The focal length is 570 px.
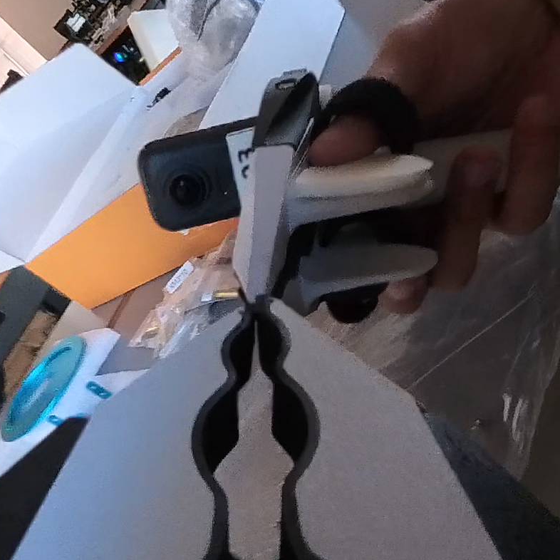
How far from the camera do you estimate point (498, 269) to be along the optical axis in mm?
278

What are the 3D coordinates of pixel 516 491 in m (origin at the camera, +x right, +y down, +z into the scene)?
(0.033, 0.031, 0.079)

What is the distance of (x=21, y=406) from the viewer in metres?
0.551

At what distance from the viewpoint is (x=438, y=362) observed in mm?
264

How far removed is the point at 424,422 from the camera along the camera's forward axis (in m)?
0.093

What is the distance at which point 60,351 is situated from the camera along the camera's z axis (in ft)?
1.857

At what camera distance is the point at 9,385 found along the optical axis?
210.9 centimetres

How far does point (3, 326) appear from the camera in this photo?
1271mm

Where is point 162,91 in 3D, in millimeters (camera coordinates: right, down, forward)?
(-153, -230, 773)

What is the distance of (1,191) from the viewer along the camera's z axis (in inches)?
34.16

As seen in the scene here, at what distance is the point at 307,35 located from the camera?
1.984ft
